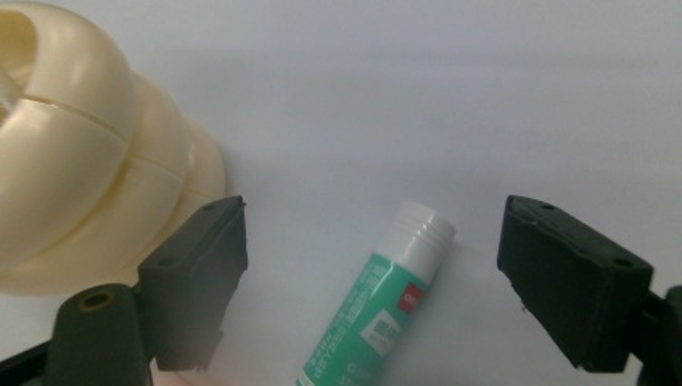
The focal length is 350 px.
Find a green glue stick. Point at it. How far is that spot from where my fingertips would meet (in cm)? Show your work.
Where the fingertips would meet: pixel (368, 213), depth ≈ 11.2 cm
Green glue stick: pixel (365, 328), depth ≈ 12.4 cm
Forward = object depth - fingertip depth = 12.4 - 11.2 = 1.2 cm
Right of the fingertips ≈ 0.0 cm
Down from the fingertips ≈ 4.2 cm
Total distance = √(forward² + right² + down²) = √(1.2² + 0.0² + 4.2²) = 4.4 cm
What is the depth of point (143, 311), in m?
0.065
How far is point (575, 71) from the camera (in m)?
0.171
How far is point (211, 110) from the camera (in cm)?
21.4
